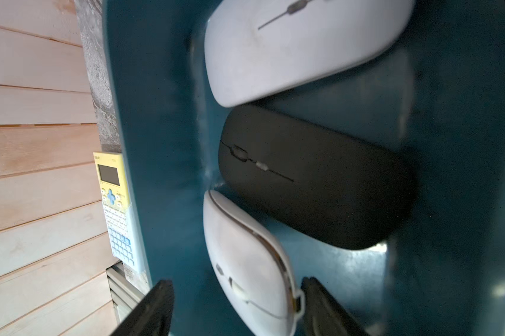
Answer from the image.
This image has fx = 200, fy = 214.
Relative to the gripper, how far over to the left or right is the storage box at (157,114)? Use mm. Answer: left: 56 millimeters
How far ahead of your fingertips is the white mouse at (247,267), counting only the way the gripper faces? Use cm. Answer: 1.0 centimeters
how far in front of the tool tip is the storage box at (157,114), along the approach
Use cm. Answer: 8.3 centimeters
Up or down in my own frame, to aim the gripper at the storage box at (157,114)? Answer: up
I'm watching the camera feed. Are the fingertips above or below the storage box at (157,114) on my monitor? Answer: below
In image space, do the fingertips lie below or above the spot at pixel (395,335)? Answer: above
